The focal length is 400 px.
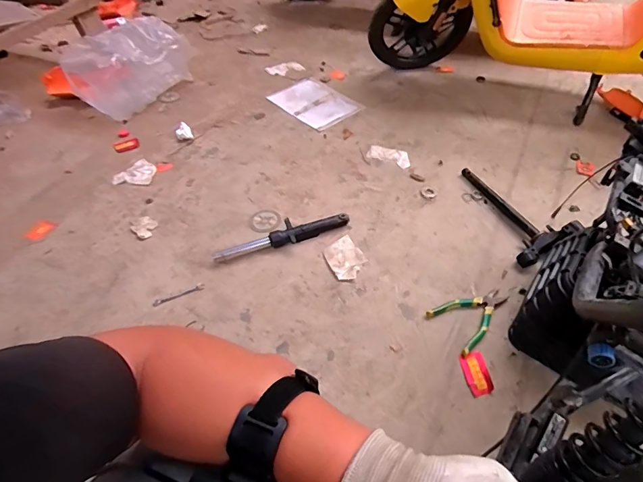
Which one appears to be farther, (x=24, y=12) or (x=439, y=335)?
(x=24, y=12)

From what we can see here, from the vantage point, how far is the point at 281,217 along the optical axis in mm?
1177

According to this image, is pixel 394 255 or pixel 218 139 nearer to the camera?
pixel 394 255

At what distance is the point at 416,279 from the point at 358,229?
242 mm

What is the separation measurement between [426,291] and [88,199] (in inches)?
39.97

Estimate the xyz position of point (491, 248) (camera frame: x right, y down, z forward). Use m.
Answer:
(0.482, 0.021, 1.101)

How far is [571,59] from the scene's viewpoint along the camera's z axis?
142.5 cm

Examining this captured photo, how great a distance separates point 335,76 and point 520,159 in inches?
34.89

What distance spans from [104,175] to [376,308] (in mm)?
948

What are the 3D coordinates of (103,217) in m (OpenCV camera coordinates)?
(-0.616, -0.068, 1.209)

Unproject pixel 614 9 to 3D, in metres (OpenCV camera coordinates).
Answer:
(1.023, -0.806, 1.316)

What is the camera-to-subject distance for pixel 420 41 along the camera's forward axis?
157.1 centimetres

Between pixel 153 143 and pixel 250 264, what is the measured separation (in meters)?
0.67

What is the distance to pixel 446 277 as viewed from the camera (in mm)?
1007

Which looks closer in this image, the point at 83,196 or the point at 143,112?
the point at 83,196

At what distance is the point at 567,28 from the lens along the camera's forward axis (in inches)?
54.16

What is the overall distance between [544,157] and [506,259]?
20.49 inches

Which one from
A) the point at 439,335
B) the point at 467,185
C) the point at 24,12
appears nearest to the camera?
the point at 439,335

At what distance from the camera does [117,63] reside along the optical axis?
141.8 cm

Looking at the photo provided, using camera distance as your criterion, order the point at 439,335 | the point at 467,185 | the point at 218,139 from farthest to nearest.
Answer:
the point at 218,139, the point at 467,185, the point at 439,335

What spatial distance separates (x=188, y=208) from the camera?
1.23 meters

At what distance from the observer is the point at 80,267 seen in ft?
3.57

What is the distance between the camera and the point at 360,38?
1.99 metres
